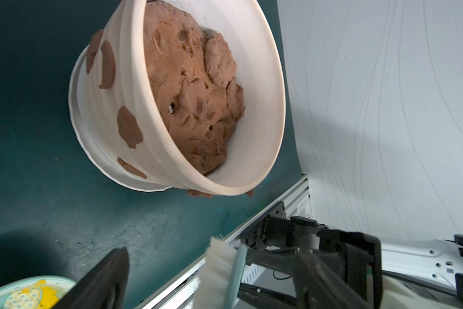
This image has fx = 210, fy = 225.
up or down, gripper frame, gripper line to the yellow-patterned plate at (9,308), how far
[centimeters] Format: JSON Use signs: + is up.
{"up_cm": -10.9}
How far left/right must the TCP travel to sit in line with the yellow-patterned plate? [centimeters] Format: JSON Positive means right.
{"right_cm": -17.4}
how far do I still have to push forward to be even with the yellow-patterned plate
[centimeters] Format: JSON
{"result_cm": 3.6}
